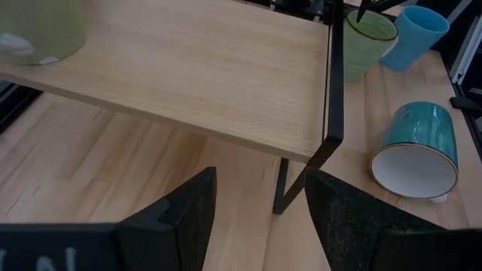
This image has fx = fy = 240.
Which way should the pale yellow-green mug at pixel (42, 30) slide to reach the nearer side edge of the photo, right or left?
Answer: left
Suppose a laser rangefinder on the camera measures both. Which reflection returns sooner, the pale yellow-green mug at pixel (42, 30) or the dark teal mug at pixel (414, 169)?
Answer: the pale yellow-green mug
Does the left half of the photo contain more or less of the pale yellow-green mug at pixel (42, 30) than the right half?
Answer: more
